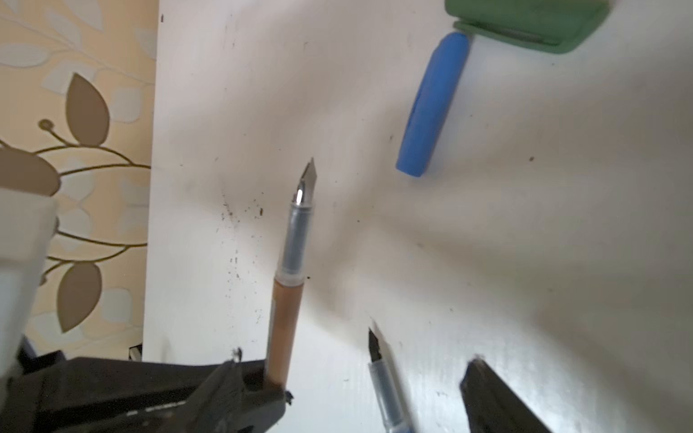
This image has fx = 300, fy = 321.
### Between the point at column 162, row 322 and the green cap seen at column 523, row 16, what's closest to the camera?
the green cap seen at column 523, row 16

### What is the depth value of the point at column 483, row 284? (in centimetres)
12.3 centimetres

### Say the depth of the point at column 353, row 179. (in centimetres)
17.6 centimetres

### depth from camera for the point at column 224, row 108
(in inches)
12.3 inches

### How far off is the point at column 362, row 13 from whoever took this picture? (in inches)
6.8 inches

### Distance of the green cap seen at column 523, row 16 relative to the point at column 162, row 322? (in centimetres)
53.4 centimetres

